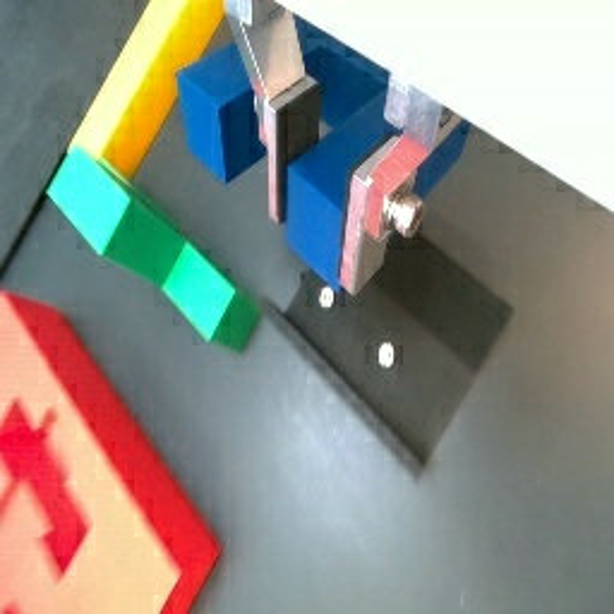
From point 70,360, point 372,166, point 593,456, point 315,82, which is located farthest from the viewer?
point 70,360

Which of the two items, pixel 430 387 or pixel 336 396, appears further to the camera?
pixel 336 396

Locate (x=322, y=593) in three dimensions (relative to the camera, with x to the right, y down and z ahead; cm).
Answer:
(1.5, 13.8, 24.2)

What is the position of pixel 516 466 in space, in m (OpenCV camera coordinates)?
(0.129, 0.070, 0.221)

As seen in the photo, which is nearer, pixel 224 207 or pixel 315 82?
pixel 315 82

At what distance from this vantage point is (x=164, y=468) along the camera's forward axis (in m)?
0.284

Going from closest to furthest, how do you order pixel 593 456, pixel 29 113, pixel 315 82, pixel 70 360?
1. pixel 315 82
2. pixel 593 456
3. pixel 70 360
4. pixel 29 113

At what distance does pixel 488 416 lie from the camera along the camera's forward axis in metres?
0.230

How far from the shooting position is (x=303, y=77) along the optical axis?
14.1cm

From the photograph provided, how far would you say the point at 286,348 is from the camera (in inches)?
10.90

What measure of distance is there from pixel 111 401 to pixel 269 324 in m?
0.138

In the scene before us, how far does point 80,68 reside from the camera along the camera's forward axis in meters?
0.364

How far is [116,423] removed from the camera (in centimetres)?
28.3

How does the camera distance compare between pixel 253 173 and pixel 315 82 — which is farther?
pixel 253 173

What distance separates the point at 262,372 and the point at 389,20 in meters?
0.224

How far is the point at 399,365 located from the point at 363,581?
10.5 centimetres

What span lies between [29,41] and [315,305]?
0.328 metres

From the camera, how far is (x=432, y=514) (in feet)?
0.755

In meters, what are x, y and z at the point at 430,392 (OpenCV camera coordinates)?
(0.082, 0.039, 0.236)

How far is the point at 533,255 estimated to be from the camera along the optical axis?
236mm

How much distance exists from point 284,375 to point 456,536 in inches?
5.29

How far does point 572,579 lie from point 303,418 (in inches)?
6.59

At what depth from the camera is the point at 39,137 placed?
0.364m
